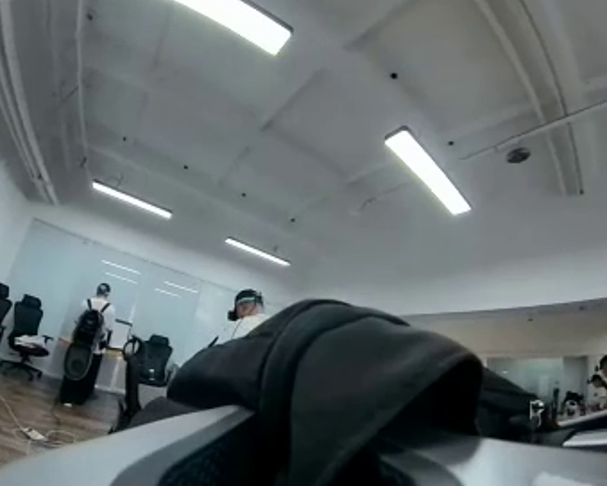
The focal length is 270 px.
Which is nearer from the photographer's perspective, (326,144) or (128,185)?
(326,144)

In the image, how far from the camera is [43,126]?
101.17 inches

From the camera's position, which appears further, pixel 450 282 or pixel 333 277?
pixel 333 277

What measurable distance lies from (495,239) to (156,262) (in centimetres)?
526.4

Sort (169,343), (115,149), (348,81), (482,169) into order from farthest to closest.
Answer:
(169,343)
(115,149)
(482,169)
(348,81)

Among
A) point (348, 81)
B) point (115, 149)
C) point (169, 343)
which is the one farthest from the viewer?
point (169, 343)

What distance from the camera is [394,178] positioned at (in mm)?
3555

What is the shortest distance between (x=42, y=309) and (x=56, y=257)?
88.9 centimetres

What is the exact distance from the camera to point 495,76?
1991 mm

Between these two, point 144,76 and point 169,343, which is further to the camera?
point 169,343

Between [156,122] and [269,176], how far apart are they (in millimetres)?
1751

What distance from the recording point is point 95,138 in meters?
3.308

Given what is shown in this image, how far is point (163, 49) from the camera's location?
2.235 m

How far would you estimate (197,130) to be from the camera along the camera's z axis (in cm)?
326.7

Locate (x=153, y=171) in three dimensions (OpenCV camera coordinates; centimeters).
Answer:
(-231.5, -116.5, 380.5)

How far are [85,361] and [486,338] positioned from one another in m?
8.082

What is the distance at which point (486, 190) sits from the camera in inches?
128.07

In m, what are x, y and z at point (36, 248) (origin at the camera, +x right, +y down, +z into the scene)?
(-4.305, -0.026, 3.205)

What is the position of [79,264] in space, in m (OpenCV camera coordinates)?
(-3.672, 0.279, 3.587)

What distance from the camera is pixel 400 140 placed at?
1.890m

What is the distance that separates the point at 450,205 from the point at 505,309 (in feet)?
5.088

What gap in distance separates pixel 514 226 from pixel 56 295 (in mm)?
6781

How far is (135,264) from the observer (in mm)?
4118
